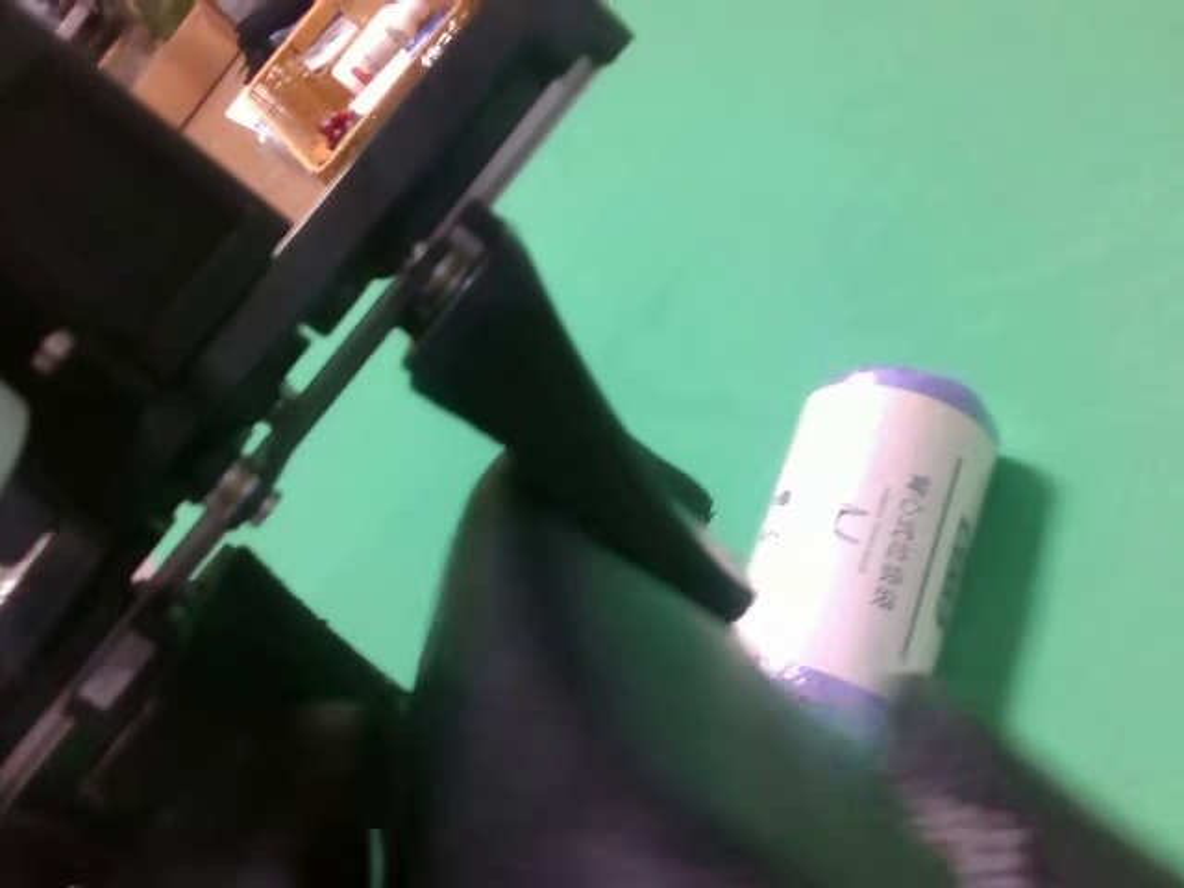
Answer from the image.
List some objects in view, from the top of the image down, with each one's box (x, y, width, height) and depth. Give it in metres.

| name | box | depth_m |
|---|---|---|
| white bottle | [333, 0, 100, 94] | 1.746 |
| yellow plastic basket | [248, 0, 226, 181] | 1.736 |
| white bottle | [736, 368, 261, 344] | 0.336 |

